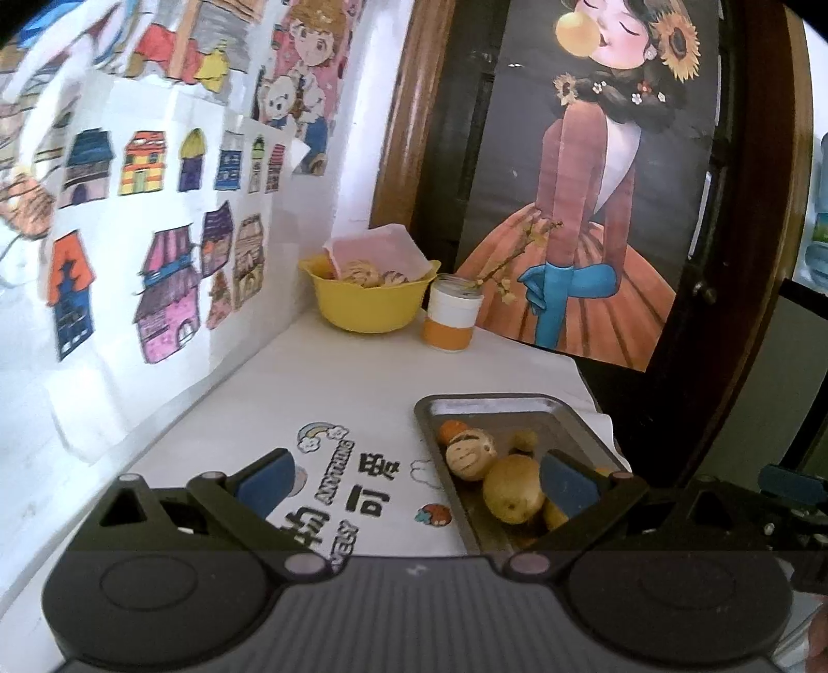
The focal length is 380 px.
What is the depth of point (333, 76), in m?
0.45
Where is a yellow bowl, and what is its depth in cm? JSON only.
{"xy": [352, 307], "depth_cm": 53.9}
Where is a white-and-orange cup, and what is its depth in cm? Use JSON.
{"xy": [455, 300], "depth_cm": 55.8}
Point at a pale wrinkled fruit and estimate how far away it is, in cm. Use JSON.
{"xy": [470, 454], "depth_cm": 32.5}
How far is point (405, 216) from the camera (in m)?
0.66
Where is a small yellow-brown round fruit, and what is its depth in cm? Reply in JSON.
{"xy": [513, 496], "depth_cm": 28.0}
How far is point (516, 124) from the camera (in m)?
0.74
